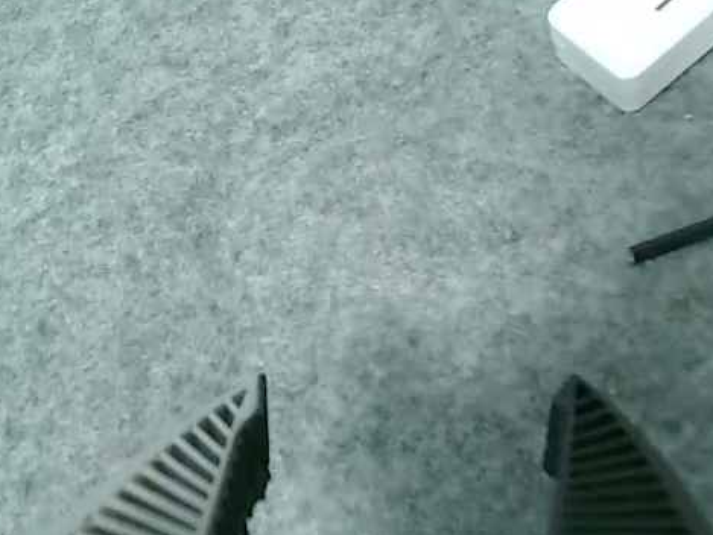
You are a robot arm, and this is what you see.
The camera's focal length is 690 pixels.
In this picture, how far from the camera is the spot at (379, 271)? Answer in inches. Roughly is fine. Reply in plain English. The camera sees the spot at (379, 271) at a depth of 6 inches.
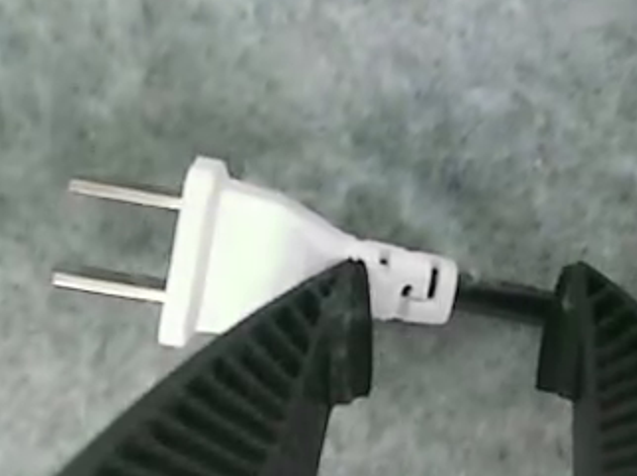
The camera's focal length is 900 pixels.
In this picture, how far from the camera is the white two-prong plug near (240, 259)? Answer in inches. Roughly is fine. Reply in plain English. The camera sees the white two-prong plug near (240, 259) at a depth of 5 inches.
